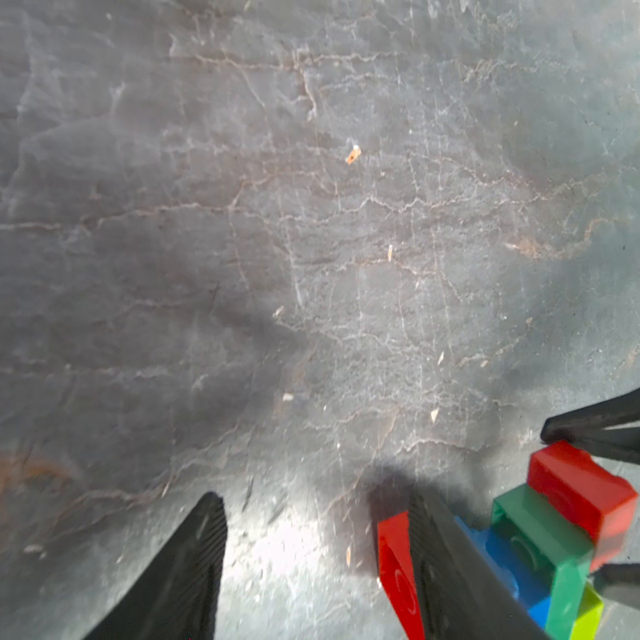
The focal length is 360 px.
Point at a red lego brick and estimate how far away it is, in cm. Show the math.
Location: (593, 496)
Opposite edges: (561, 514), (614, 475)
Size in pixels = sqrt((614 - 561)**2 + (514 - 475)**2) = 66 px
Real size ~ 2.6 cm
Depth = focal length * real size / size in pixels = 360 * 2.6 / 66 = 14.2 cm
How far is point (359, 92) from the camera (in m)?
0.142
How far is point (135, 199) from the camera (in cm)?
10.1
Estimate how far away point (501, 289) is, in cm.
19.3
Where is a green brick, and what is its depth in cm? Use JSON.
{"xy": [557, 538], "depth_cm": 13.9}
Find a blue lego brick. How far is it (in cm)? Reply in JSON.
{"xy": [529, 590], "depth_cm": 13.3}
